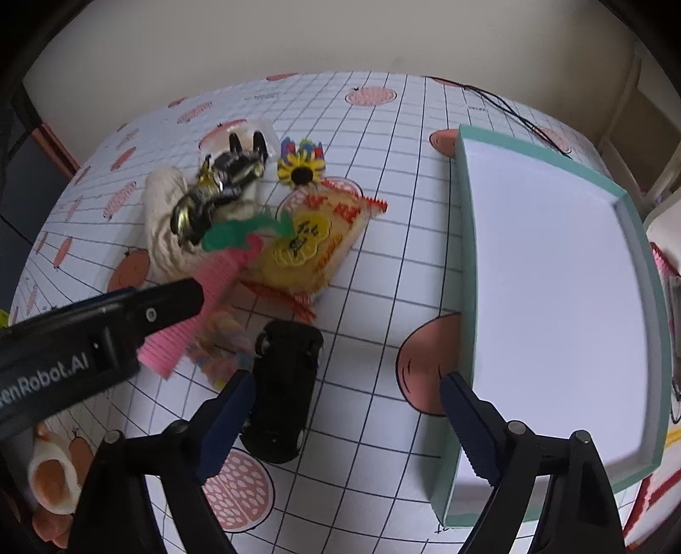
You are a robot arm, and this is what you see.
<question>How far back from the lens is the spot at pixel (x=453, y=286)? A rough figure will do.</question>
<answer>roughly 16 cm</answer>
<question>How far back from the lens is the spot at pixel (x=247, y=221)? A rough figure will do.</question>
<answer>roughly 15 cm</answer>
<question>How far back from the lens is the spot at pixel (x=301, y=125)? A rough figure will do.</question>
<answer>roughly 25 cm</answer>
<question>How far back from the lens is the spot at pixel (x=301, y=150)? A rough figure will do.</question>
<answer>roughly 17 cm</answer>
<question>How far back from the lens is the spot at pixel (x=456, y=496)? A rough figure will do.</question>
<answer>roughly 11 cm</answer>
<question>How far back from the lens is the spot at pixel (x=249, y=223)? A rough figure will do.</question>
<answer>roughly 15 cm</answer>
